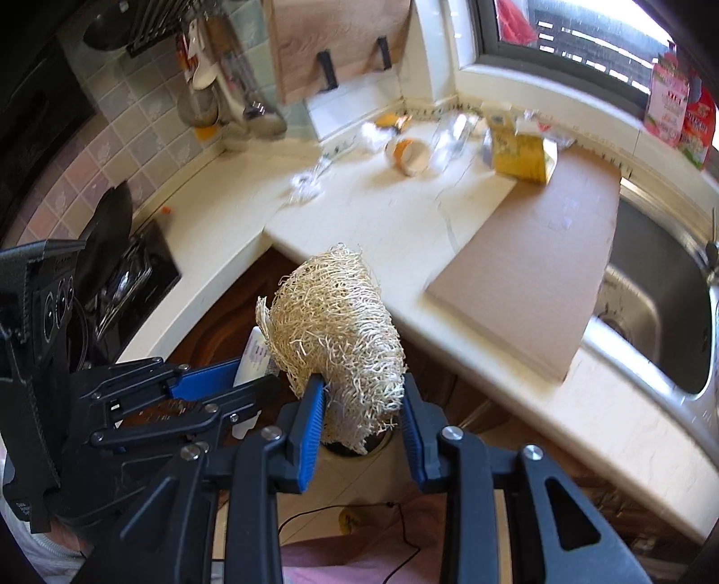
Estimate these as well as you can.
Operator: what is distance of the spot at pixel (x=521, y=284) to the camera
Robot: Roughly 24.9 centimetres.
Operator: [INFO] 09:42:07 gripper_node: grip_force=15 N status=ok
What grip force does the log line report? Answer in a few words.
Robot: 15 N
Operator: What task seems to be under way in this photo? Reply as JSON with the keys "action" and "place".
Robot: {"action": "holding a loofah in a gripper", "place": "kitchen"}
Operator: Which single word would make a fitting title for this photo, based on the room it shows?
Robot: Kitchen
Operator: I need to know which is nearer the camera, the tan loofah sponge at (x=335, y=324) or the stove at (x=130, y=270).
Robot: The tan loofah sponge sits closer.
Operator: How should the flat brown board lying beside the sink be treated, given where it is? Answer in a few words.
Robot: Keep it dry
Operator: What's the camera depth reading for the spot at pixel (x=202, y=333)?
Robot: I'd estimate 43.3 centimetres.
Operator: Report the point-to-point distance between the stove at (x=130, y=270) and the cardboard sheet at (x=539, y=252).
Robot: Roughly 75.5 centimetres.
